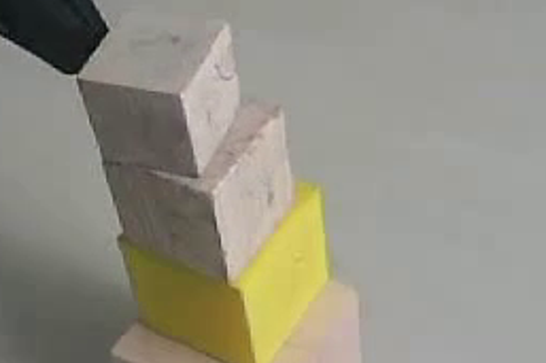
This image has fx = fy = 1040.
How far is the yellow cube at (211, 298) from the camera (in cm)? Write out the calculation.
Real size ≈ 8.3 cm
Opposite edges: (144, 319), (329, 263)
Size in the image = √((329 − 144)² + (319 − 263)²) = 193 px
Distance from the camera = focal length × real size / size in the image = 1040 × 8.3 / 193 = 44.7 cm
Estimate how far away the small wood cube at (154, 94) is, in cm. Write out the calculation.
Real size ≈ 5.4 cm
Opposite edges: (82, 89), (239, 101)
Size in the image = √((239 − 82)² + (101 − 89)²) = 157 px
Distance from the camera = focal length × real size / size in the image = 1040 × 5.4 / 157 = 35.8 cm
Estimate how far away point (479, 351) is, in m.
0.532
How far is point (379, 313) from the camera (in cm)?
55.6
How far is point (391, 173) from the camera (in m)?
0.630
